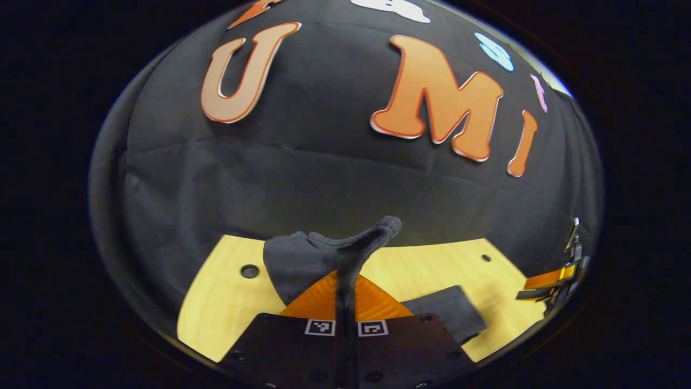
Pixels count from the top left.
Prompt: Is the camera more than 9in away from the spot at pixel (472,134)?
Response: Yep.

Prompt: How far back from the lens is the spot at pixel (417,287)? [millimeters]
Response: 439

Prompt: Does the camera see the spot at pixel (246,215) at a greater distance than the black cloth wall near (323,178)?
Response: Yep.

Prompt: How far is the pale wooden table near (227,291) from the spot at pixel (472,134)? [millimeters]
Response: 797

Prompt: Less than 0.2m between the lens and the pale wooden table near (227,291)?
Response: Nope.

